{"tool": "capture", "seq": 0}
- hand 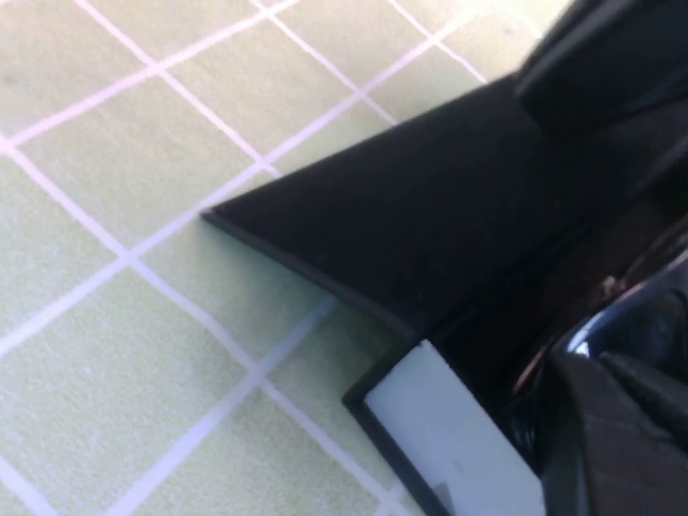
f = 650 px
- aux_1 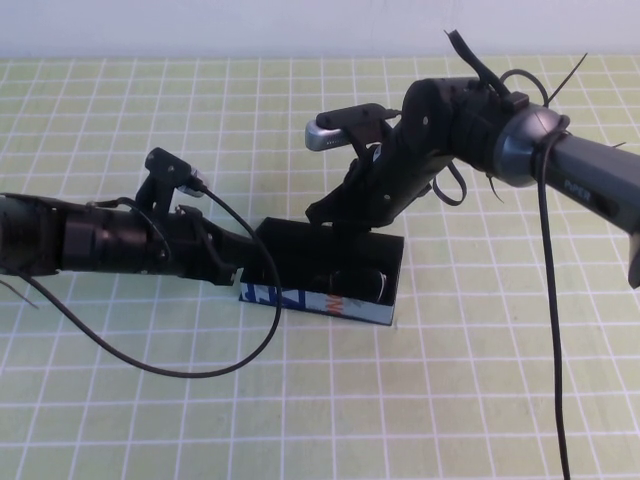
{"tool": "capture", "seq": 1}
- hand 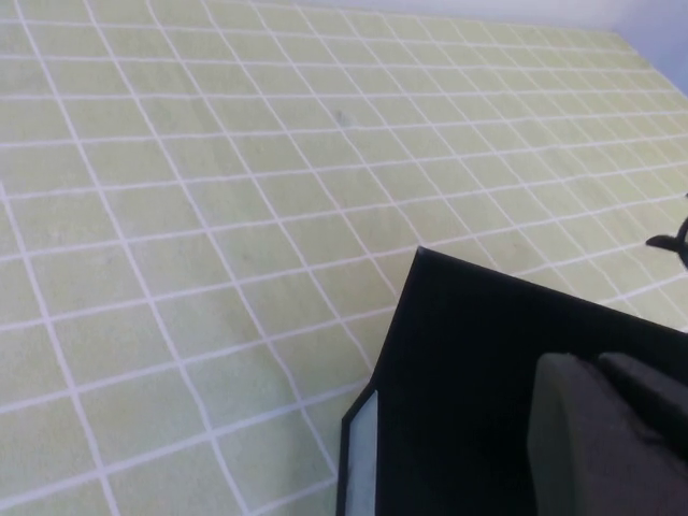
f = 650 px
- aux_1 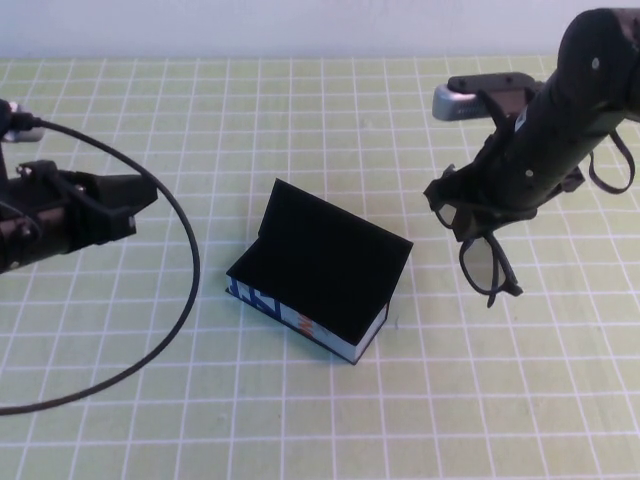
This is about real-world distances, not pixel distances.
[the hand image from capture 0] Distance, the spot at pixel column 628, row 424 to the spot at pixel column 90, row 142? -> About 13.4 centimetres.
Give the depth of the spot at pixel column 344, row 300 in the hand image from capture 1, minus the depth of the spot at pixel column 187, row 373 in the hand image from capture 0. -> 23.7 centimetres.
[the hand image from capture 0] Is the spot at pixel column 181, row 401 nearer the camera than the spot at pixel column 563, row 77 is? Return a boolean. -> True
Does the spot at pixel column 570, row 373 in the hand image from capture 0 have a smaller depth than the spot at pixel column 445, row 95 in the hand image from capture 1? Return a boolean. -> True
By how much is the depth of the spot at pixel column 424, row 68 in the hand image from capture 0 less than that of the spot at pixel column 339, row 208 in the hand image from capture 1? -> 20.7 centimetres.
